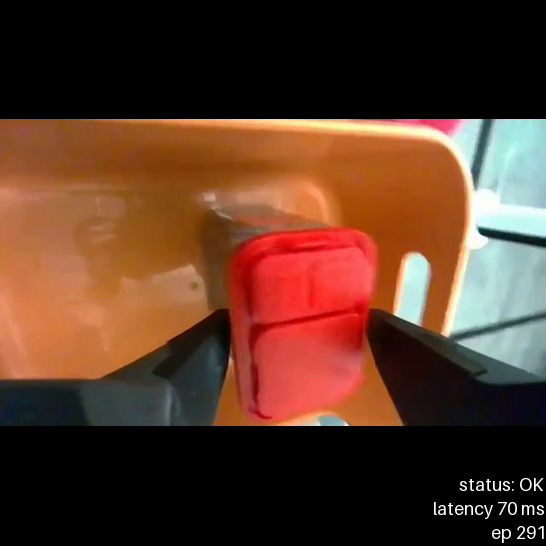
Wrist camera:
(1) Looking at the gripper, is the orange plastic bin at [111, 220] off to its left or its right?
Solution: Left
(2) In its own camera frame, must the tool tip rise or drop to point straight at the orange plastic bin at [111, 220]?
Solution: Up
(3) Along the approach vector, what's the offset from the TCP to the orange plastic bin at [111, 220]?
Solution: 38 millimeters
